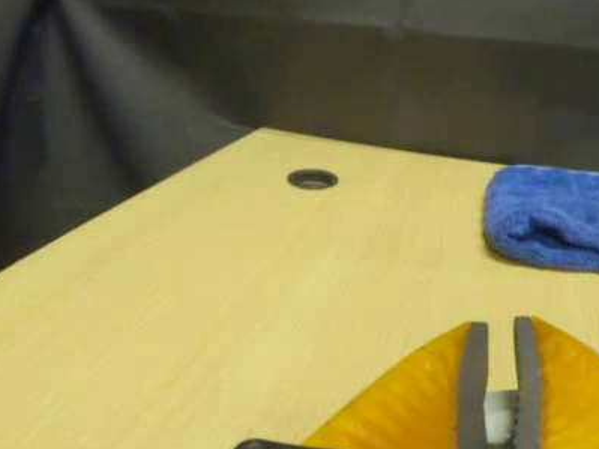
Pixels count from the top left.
Between the point at [527, 206] and the point at [146, 203], the one more in the foreground is the point at [527, 206].
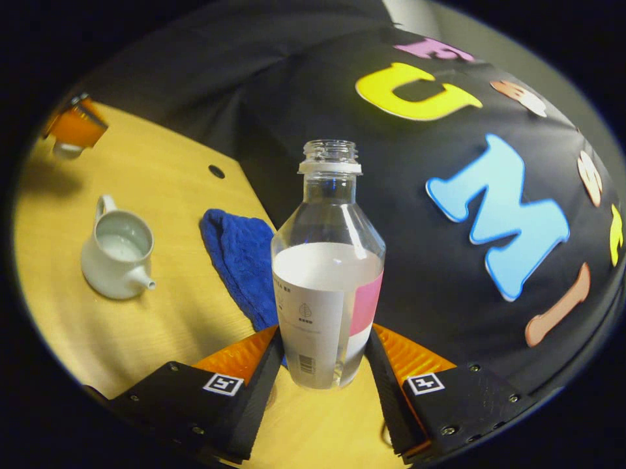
Between the point at [406, 181] and the point at [252, 120], the one more in the foreground is the point at [406, 181].
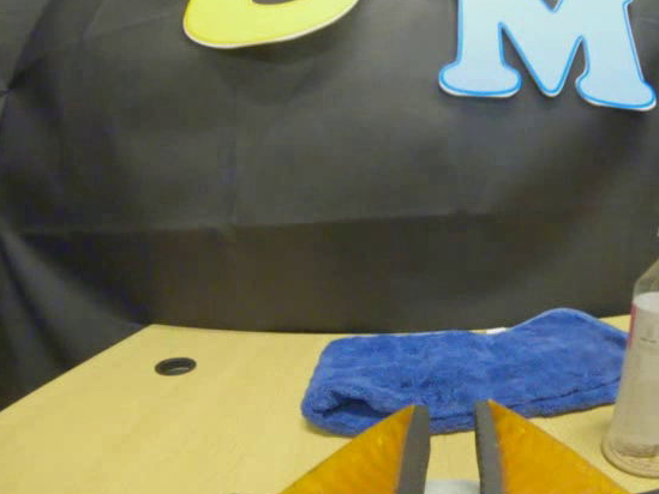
Between the point at [534, 242] and the point at [330, 395], the one more in the foreground is the point at [330, 395].
